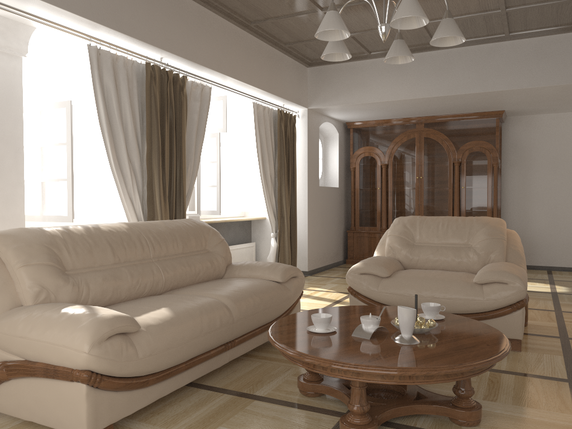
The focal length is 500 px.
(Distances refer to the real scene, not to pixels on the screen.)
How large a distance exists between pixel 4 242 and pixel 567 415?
288cm

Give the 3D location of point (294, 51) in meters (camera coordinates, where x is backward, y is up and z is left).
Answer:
(-6.11, 2.02, -0.10)

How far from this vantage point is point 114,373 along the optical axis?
6.84 ft

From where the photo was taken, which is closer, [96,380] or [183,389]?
[96,380]

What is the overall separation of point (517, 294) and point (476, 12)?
300cm

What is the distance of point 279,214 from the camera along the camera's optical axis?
20.7 feet

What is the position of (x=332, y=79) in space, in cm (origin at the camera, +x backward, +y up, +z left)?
(-662, 180, -62)

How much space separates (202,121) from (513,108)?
14.5ft

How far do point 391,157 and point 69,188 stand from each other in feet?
17.2

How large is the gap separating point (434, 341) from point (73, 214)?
2.80 m

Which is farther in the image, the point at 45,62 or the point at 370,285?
the point at 45,62

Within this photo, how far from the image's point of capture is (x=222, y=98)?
5589 mm

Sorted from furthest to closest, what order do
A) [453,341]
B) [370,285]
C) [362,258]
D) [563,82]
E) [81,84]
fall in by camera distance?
1. [362,258]
2. [563,82]
3. [81,84]
4. [370,285]
5. [453,341]

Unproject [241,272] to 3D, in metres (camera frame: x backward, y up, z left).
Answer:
(-3.73, -0.43, 0.33)

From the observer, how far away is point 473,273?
4011 mm

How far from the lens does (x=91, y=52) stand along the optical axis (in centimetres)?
369

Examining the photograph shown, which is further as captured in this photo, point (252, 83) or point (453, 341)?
point (252, 83)

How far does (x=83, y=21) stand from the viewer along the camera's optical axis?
3.48 m

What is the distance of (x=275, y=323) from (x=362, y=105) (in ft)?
15.0

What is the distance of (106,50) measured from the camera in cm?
381

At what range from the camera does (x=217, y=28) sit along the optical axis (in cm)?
484

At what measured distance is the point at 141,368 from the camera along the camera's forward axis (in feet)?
7.27

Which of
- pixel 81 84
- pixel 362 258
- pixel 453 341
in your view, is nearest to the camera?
pixel 453 341
